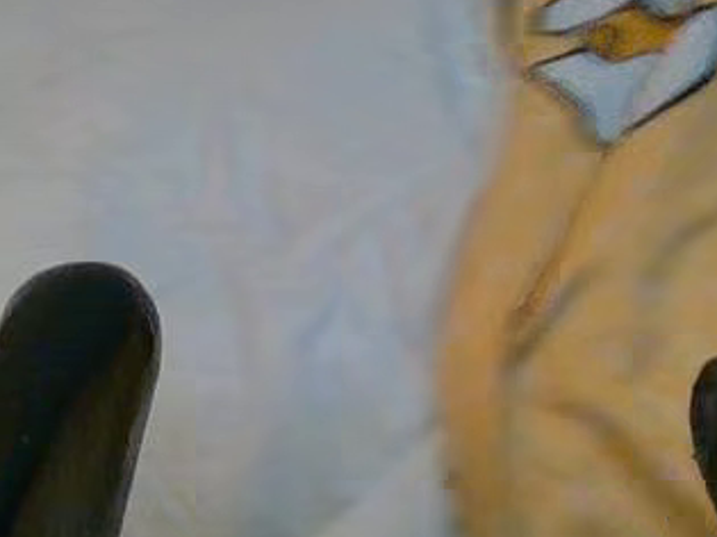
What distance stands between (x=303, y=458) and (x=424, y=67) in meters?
0.26

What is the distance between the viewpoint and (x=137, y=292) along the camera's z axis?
0.327 ft

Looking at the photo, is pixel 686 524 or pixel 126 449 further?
pixel 686 524

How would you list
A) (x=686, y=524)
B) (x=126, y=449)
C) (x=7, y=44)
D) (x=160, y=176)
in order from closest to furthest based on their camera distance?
1. (x=126, y=449)
2. (x=686, y=524)
3. (x=160, y=176)
4. (x=7, y=44)

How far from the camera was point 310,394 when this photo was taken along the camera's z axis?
1.014ft

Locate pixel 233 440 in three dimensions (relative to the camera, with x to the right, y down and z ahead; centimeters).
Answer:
(-4.1, 5.6, 30.0)

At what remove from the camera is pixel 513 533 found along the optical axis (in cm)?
27.0

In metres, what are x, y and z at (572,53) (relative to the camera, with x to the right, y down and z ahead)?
(0.101, -0.102, 0.441)

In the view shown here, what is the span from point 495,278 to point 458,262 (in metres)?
0.03

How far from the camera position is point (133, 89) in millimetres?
493

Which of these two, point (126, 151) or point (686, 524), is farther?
point (126, 151)

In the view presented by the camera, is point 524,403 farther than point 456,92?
No

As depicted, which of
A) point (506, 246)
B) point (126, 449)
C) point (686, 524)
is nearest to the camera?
point (126, 449)

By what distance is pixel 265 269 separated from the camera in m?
0.36

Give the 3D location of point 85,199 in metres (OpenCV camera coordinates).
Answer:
(-0.120, -0.030, 0.406)

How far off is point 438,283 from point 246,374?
0.257 feet

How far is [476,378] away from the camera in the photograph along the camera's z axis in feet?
0.95

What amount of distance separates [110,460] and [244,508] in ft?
0.69

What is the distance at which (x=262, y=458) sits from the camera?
0.969ft

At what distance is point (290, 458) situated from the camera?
295 mm

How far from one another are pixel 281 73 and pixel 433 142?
11.4 cm

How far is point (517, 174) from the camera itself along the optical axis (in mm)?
351

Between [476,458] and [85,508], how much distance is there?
0.693 ft
